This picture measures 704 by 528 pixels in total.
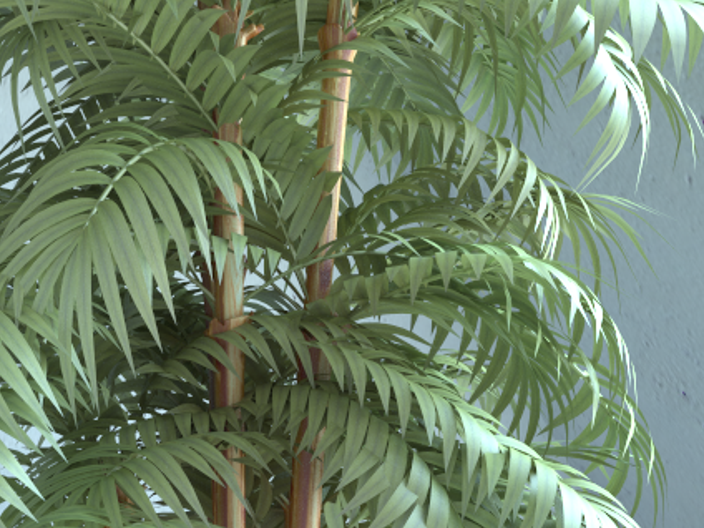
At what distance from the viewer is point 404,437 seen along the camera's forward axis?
1133mm

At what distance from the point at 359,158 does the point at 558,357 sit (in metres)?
0.54

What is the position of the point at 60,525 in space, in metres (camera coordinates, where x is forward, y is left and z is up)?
(1.04, 0.21, -0.19)

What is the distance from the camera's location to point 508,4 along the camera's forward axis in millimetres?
996

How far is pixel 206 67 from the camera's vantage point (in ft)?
3.79

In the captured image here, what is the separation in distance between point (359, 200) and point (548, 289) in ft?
4.80

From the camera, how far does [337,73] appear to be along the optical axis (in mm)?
1251

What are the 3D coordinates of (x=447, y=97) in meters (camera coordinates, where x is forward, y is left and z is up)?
(1.51, -0.10, 0.17)

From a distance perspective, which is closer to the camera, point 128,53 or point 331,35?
point 128,53

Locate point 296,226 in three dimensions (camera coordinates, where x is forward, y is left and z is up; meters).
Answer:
(1.26, 0.05, 0.03)

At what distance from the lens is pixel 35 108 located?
2.31m

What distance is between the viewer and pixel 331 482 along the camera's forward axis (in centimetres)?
131

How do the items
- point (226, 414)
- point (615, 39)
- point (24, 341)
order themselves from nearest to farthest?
point (24, 341), point (615, 39), point (226, 414)

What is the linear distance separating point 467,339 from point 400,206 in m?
0.15

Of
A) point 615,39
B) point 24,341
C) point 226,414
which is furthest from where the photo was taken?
point 226,414

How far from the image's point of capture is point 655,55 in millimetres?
2113

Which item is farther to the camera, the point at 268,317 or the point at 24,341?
the point at 268,317

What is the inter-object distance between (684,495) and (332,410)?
171 centimetres

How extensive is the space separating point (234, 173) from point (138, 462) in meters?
0.26

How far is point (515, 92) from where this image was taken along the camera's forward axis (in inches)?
61.8

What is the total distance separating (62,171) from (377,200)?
401 millimetres

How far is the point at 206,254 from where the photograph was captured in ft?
3.43
